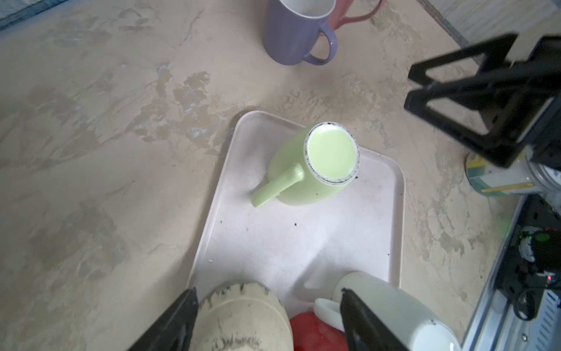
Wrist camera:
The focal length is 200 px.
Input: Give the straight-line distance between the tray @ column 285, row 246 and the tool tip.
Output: From the end effector fingertips to the tray it is 16.9 cm.
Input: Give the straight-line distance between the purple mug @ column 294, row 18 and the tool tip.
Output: From the end effector fingertips to the purple mug @ column 294, row 18 it is 27.2 cm.
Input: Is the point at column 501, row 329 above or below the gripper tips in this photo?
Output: The point at column 501, row 329 appears below the gripper tips in the photo.
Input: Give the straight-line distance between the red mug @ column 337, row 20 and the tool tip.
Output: From the end effector fingertips to the red mug @ column 337, row 20 it is 37.7 cm.
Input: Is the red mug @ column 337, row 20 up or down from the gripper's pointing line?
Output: In gripper coordinates, the vertical direction toward the red mug @ column 337, row 20 is up.
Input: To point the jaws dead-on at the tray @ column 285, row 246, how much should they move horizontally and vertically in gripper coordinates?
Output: The alignment correction needed for the tray @ column 285, row 246 in gripper coordinates is 2.3 cm right and 11.2 cm down.
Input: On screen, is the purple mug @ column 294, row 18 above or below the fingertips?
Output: The purple mug @ column 294, row 18 appears above the fingertips in the picture.
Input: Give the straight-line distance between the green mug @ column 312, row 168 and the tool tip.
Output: From the end effector fingertips to the green mug @ column 312, row 168 it is 10.2 cm.
